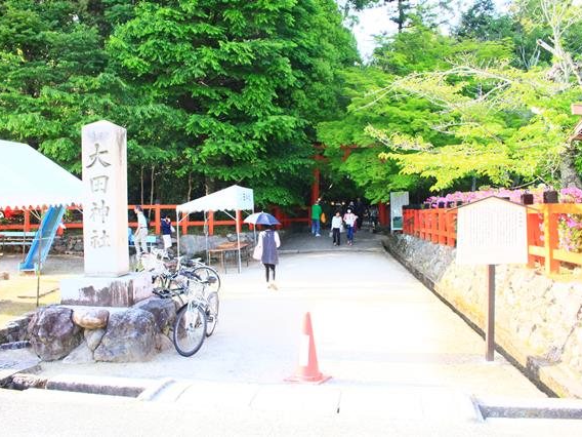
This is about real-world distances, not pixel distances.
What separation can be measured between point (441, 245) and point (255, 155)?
8.01 m

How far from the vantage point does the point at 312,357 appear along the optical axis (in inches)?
233

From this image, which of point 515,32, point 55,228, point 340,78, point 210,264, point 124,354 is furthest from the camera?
point 515,32

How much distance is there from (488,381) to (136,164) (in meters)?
18.7

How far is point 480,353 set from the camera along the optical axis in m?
7.36

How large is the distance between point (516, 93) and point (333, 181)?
16887mm

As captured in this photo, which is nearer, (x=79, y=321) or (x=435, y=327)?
(x=79, y=321)

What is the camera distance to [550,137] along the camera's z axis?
10.8 meters

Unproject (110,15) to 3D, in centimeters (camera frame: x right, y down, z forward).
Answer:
(-698, -781, 2081)

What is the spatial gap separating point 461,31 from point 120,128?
97.7 ft

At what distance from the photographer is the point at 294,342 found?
7977 mm

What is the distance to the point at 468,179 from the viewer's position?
916 inches

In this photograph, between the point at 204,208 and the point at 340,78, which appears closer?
the point at 204,208

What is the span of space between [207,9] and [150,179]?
26.4ft

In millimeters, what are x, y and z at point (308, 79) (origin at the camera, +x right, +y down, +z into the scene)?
(734, -5690, 22109)

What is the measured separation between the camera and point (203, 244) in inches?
771

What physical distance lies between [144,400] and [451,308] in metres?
7.11

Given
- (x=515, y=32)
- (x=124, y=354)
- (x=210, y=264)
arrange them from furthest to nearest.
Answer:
(x=515, y=32) → (x=210, y=264) → (x=124, y=354)

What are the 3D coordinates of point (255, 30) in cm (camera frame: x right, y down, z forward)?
(-132, -701, 2012)

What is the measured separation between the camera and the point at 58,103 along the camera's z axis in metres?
18.8

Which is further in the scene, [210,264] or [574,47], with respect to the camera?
[574,47]

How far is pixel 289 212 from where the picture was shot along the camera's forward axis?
1038 inches

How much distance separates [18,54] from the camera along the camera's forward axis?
1986 centimetres
